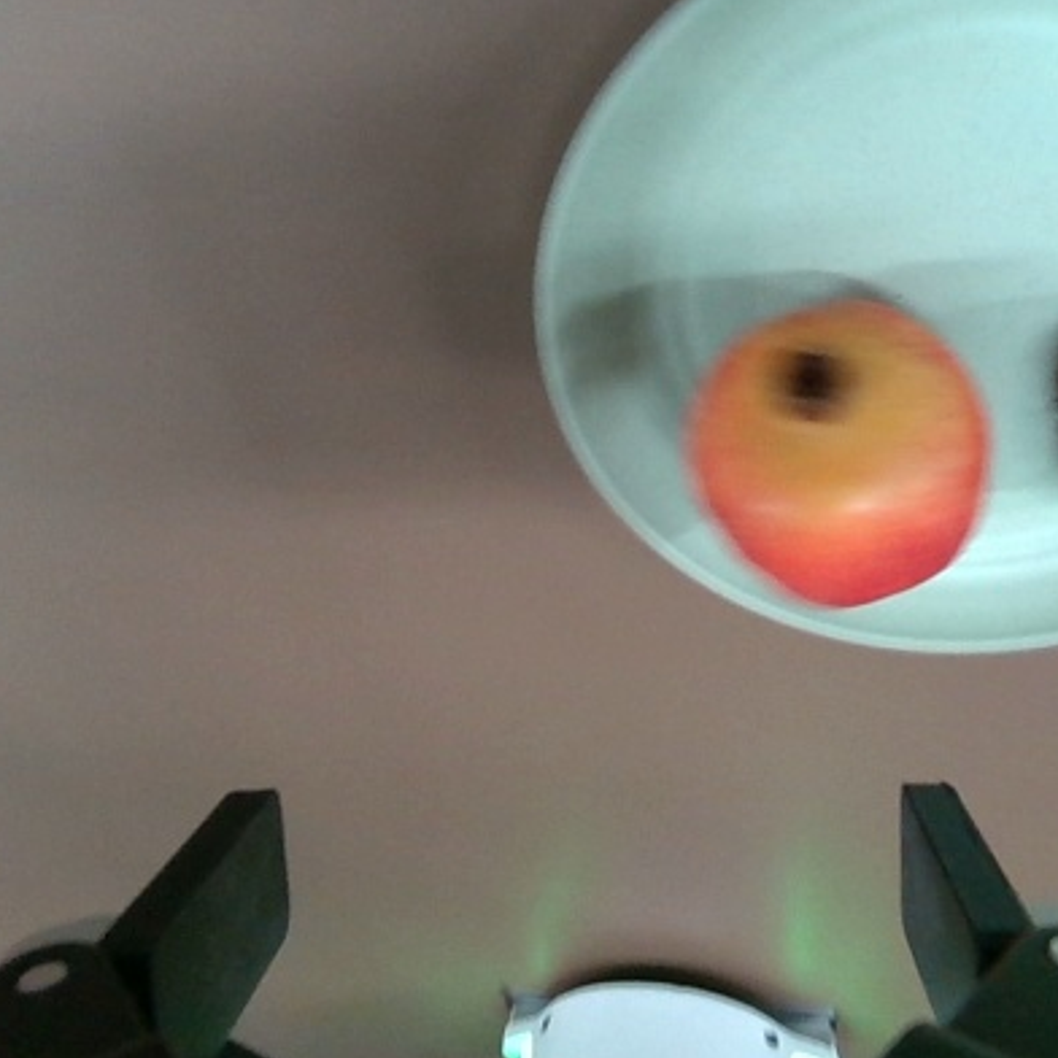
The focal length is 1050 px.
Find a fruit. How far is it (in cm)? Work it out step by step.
Location: (838, 435)
Edges: (787, 317), (898, 593)
Size in pixels = sqrt((898 - 787)**2 + (593 - 317)**2) = 297 px
Actual size ~ 7.3 cm
Distance from the camera = focal length * actual size / size in pixels = 1050 * 7.3 / 297 = 25.8 cm
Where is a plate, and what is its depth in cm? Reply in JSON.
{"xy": [1008, 95], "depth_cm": 24.5}
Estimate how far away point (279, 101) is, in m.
0.272
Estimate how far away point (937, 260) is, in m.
0.272
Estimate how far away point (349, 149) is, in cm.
27.8
